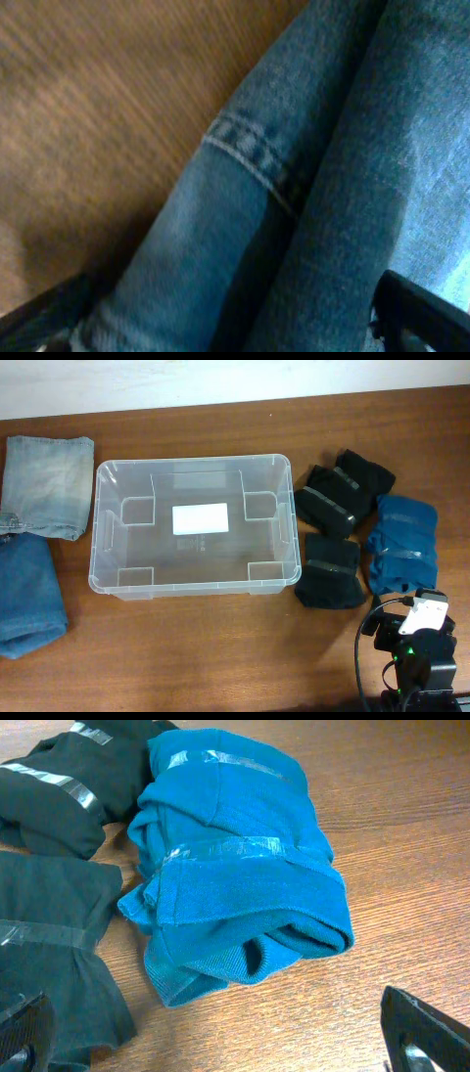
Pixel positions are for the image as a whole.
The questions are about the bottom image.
How far are the gripper fingertips from the taped teal garment at pixel (236, 876) in cm? -> 9.7
